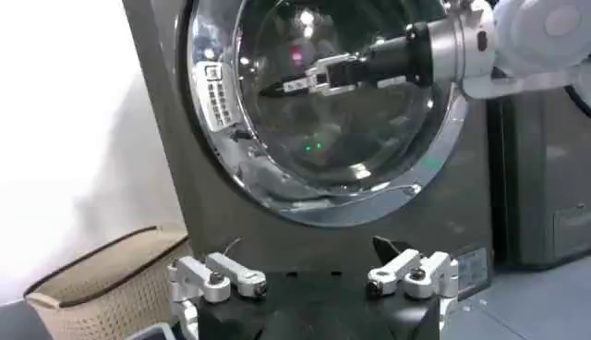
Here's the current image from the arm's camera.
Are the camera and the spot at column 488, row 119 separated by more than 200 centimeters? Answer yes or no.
no
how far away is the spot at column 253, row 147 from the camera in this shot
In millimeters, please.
517 millimeters
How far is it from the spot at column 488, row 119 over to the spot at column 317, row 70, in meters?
0.566 meters
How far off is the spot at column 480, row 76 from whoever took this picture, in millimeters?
299 millimeters
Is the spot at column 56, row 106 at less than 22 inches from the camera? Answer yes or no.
no
